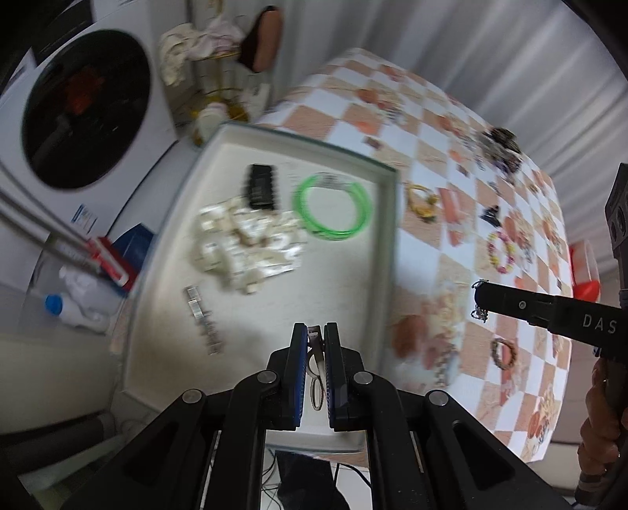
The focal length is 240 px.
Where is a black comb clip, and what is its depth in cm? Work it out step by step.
Position in the image: (260, 192)
Edge pixels: (243, 188), (274, 187)
Span in pixels = √((274 − 243)² + (188 − 187)²) = 31 px
Actual span ≈ 3.0 cm
Distance = focal length × actual span / span in pixels = 240 × 3.0 / 31 = 23.2 cm
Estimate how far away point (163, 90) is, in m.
0.571
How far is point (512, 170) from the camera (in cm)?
38.0
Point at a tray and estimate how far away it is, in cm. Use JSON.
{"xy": [387, 219], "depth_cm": 24.9}
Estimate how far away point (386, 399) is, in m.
0.068
